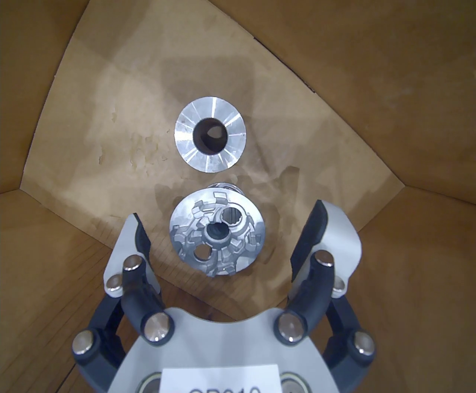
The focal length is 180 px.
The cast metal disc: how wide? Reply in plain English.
Width-wise, the cast metal disc comes in at 2.1 inches.
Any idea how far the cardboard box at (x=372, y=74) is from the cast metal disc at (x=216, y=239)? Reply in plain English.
The segment joining the cardboard box and the cast metal disc has a length of 4.4 inches.
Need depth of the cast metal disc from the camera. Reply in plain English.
The cast metal disc sits 4.1 inches from the camera.
